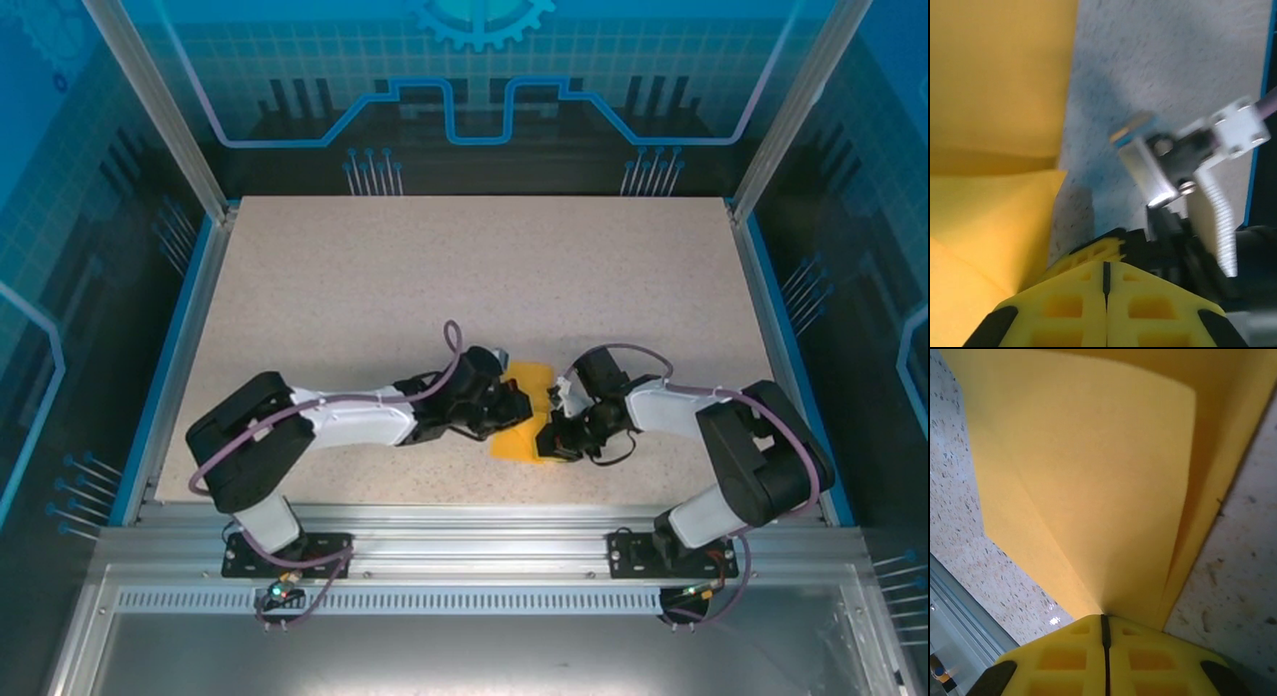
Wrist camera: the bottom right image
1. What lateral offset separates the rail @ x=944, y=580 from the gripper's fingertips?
left: 15.9 cm
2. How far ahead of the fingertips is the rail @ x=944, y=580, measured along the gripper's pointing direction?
15.5 cm
